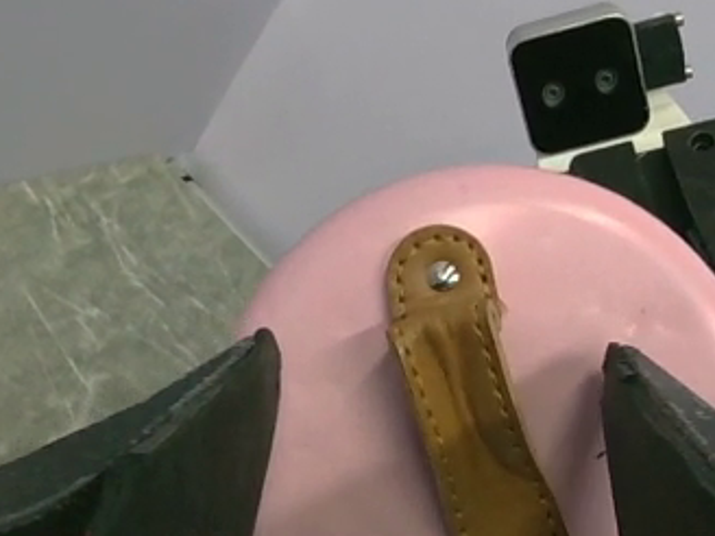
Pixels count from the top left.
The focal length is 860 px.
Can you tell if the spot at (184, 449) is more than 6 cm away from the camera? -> yes
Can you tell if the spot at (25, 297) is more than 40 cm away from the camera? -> yes
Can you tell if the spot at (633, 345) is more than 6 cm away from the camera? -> yes
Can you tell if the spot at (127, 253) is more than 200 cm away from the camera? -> no
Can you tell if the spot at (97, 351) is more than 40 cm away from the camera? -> yes
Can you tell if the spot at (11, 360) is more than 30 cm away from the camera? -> yes
